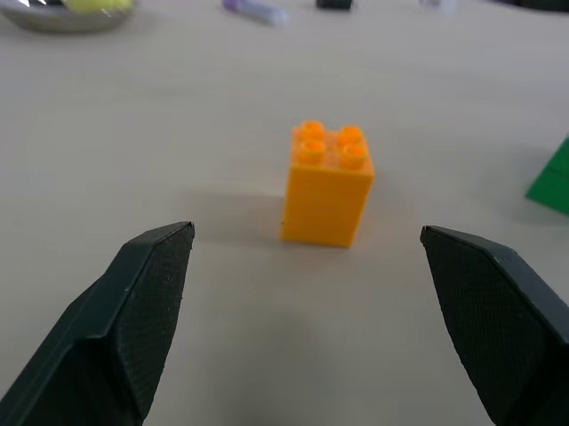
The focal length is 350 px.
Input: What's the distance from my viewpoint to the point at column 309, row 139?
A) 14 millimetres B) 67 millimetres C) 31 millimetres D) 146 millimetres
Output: D
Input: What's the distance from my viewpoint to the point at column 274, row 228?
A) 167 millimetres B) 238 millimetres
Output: A
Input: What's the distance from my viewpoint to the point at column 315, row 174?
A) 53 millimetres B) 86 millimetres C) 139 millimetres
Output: C
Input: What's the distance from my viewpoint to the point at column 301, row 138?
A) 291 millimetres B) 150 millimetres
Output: B
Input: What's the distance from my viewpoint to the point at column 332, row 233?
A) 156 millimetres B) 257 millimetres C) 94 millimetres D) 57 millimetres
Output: A
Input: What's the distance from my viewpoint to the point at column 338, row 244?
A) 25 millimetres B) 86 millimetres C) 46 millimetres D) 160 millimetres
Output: D
